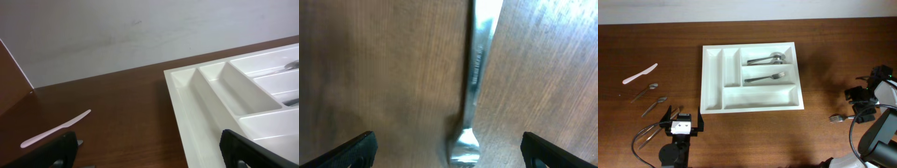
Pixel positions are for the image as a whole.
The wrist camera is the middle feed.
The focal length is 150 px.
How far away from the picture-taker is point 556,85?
13.2 cm

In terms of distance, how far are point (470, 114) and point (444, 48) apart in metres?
0.06

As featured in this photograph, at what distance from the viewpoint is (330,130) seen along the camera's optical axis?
139mm

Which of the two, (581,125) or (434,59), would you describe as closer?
(434,59)

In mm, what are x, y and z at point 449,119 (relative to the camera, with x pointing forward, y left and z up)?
(141, -2, -33)

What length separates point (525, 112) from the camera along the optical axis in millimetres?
142

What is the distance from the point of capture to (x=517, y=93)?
13.3 cm

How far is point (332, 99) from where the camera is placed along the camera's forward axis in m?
0.13

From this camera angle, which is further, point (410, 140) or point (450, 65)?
point (410, 140)

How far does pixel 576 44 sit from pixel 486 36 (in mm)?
74

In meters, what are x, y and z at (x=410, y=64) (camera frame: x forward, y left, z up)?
(0.119, 0.029, 0.015)

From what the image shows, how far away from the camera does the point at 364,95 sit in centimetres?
12.7

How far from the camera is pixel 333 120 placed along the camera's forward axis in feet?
0.44

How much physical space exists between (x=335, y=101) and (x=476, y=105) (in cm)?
12.2

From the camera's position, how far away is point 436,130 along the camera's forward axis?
0.14m

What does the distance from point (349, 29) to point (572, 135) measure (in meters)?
0.23

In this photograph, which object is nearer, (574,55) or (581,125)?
(574,55)

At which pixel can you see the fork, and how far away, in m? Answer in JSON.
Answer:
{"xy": [475, 70], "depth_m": 0.120}
